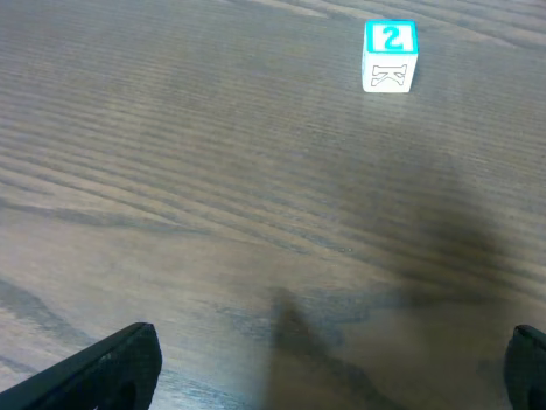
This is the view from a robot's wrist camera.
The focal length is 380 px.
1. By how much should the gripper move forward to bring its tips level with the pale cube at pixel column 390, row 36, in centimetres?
Approx. 16.9 centimetres
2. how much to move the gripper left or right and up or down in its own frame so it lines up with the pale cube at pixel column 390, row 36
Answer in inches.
Right by 1.4 inches, up by 2.6 inches
